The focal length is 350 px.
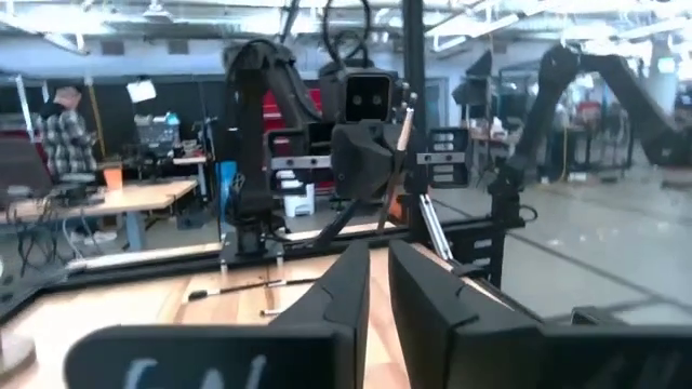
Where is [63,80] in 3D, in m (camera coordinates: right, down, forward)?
(-2.936, -1.207, 3.564)

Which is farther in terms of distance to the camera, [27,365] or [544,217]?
[544,217]

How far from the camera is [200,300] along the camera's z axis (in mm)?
566

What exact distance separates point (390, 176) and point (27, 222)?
1963mm

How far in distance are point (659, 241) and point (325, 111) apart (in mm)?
3533

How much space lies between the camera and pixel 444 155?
0.322m

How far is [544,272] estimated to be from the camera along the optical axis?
7.766 ft

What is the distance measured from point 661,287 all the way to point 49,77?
5522mm

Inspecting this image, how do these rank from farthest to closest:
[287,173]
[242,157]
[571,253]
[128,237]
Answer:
[571,253] > [128,237] > [242,157] > [287,173]

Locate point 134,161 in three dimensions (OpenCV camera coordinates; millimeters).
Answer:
(-1565, -265, 2541)

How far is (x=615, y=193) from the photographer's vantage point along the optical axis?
422.4cm

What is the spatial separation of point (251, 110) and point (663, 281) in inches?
107.56

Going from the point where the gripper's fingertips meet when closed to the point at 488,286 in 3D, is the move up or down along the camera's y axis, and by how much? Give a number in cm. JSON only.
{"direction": "down", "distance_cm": 12.4}

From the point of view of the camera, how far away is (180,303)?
56.1 centimetres

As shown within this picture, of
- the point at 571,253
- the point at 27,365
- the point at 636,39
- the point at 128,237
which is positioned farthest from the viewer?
the point at 636,39

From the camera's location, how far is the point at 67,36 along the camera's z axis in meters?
3.704

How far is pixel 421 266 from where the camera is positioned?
84 millimetres

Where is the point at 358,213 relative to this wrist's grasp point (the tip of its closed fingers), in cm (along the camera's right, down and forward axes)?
(1.0, 1.4, 64.3)

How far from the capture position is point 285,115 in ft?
1.552

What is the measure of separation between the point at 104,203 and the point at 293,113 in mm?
1715

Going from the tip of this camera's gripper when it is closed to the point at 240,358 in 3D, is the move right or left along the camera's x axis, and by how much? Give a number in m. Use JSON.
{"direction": "left", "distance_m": 0.021}

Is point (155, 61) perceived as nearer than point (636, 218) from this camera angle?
No

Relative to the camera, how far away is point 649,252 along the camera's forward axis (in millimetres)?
2619

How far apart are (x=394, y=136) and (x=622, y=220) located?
4025 millimetres

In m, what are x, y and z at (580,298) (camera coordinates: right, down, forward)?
(1.344, 0.588, 2.018)

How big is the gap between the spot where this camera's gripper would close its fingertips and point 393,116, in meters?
0.240
